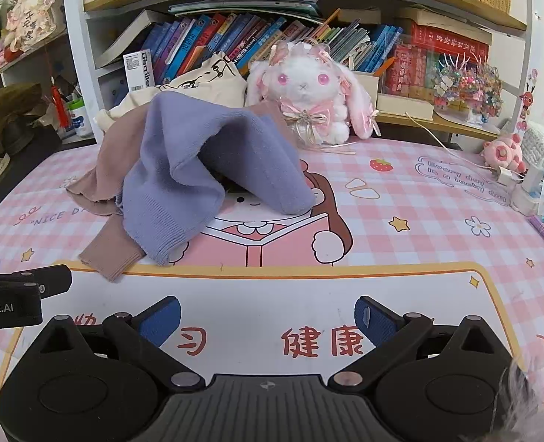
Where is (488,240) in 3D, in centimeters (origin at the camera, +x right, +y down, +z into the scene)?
(27.0, 2.1, 26.7)

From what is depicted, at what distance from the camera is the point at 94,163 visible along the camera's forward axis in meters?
0.44

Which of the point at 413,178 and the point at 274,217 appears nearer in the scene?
the point at 274,217

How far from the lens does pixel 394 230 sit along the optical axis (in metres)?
0.29

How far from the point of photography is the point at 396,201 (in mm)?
327

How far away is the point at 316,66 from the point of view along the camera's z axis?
0.36m

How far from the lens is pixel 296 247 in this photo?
0.887 ft

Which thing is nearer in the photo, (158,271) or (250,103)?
(158,271)

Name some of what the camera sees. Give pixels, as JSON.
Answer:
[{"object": "small pink toy", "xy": [505, 153]}]

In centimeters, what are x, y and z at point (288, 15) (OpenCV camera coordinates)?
(3.3, -38.7, 41.4)

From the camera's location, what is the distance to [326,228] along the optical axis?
290mm

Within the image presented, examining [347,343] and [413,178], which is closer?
[347,343]

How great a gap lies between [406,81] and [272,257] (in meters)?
0.47

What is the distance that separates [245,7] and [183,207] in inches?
15.25

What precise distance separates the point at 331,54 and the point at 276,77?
0.571ft

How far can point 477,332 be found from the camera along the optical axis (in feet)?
0.21

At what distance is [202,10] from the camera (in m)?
0.39

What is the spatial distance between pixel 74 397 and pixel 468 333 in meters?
0.11
